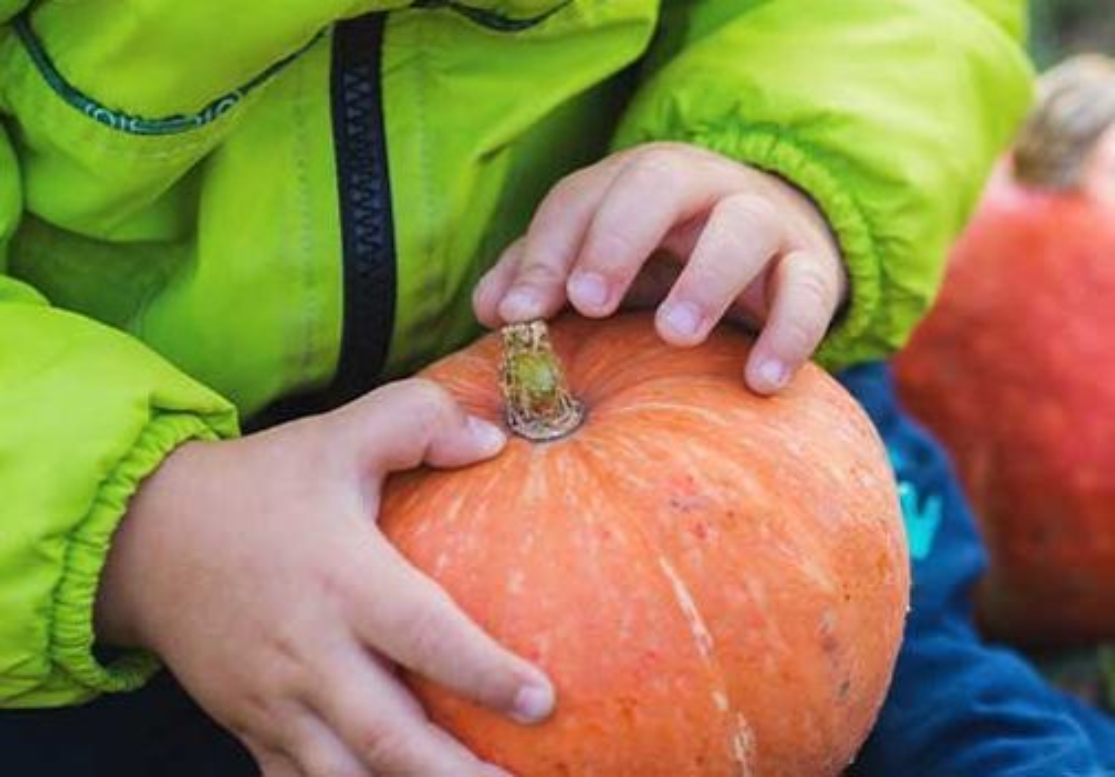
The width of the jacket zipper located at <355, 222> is 1.2 centimetres.
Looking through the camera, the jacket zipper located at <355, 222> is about 82.7 centimetres away.
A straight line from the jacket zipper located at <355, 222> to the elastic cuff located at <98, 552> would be 11.8 centimetres long.
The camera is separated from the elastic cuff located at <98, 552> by 76.3 centimetres.
